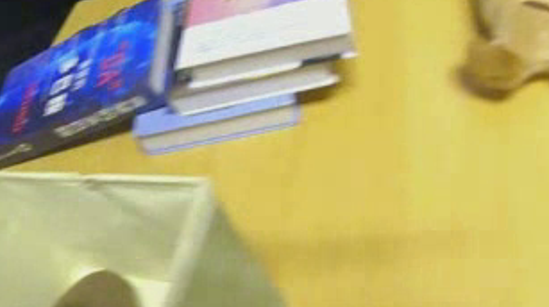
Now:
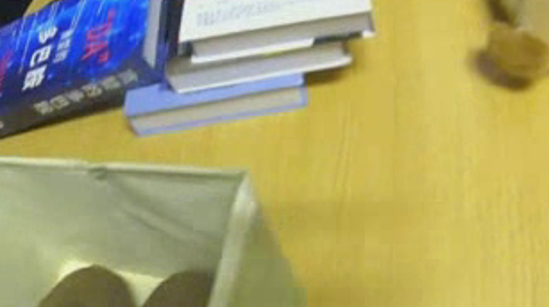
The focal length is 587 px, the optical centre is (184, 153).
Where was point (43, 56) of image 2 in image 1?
[64, 84]
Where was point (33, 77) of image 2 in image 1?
[54, 104]
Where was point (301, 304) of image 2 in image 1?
[284, 303]
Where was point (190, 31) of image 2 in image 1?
[188, 58]
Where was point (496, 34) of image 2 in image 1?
[473, 48]
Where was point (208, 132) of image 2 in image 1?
[209, 151]
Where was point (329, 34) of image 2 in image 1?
[315, 56]
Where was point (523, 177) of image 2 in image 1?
[499, 184]
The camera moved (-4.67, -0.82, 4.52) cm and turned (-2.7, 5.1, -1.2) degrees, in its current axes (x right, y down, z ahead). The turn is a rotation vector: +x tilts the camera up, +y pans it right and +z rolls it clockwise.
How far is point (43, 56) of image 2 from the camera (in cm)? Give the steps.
Same point in image 1: (64, 84)
Lens distortion: too large to triangulate
Estimated depth ≈ 58.7 cm
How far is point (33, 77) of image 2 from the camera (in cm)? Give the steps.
Same point in image 1: (54, 104)
Lens distortion: too large to triangulate
Estimated depth ≈ 57.2 cm
